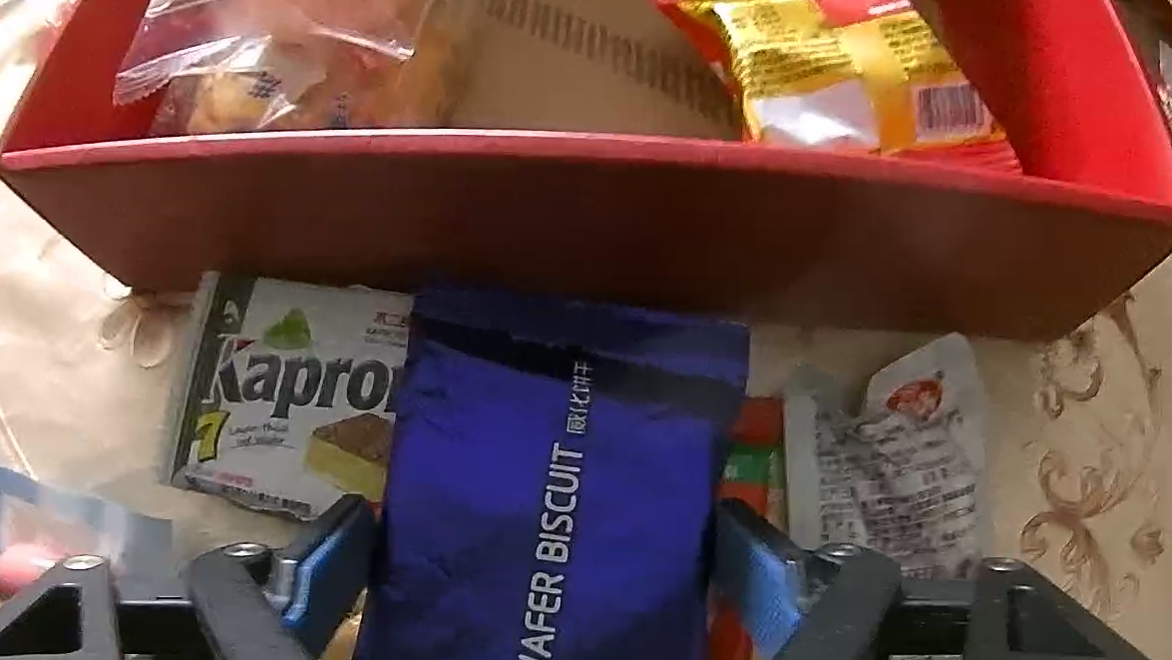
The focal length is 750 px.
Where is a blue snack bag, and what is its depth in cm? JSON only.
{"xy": [541, 567], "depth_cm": 12.6}
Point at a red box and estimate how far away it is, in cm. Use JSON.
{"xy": [746, 229], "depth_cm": 13.8}
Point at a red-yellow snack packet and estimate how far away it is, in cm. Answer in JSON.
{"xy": [824, 53], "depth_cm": 15.9}
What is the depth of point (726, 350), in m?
0.15
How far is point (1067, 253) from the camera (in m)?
0.13
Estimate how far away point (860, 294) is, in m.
0.16
